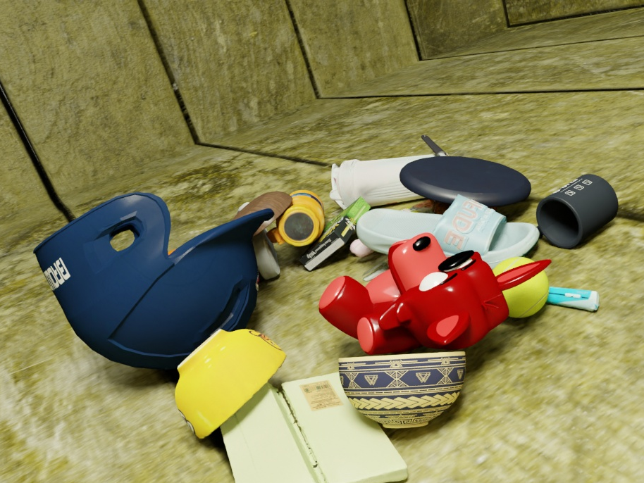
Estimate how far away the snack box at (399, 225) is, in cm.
103.6
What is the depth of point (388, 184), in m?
1.116
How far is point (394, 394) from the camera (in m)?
0.539
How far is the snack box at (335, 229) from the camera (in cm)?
103.5
